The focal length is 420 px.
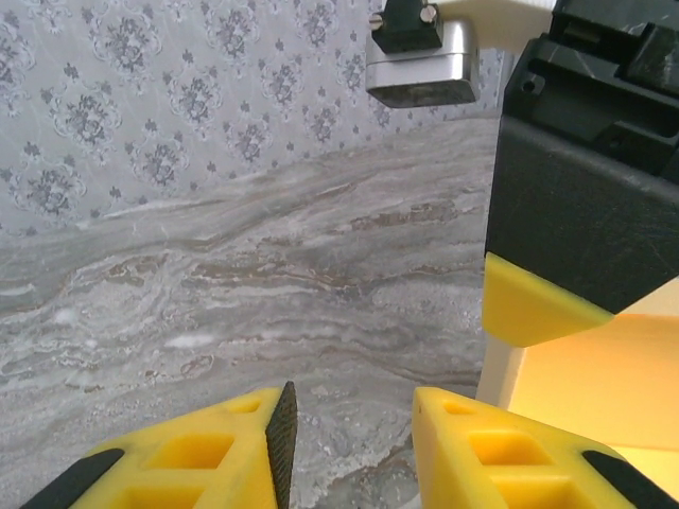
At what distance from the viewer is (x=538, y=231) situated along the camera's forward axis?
10.9 centimetres

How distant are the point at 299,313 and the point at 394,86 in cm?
19.7

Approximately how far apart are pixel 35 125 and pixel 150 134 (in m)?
0.106

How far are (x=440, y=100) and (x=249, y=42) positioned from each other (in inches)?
16.01

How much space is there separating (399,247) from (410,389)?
161 millimetres

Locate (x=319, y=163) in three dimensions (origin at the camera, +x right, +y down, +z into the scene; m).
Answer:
(-0.034, -0.124, 0.567)

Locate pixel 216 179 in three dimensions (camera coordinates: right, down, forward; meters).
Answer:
(-0.166, -0.098, 0.541)

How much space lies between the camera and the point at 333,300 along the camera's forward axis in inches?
12.76

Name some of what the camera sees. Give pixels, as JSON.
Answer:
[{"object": "box", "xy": [605, 376]}]

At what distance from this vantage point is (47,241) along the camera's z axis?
416 millimetres

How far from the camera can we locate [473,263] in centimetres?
36.0

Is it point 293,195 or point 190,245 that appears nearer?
point 190,245

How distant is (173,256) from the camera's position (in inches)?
15.18

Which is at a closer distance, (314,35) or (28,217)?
(28,217)

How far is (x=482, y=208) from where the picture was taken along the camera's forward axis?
1.455 feet

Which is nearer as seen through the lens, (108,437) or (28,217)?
(108,437)

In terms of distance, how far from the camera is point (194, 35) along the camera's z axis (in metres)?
0.454

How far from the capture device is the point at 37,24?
0.374 meters
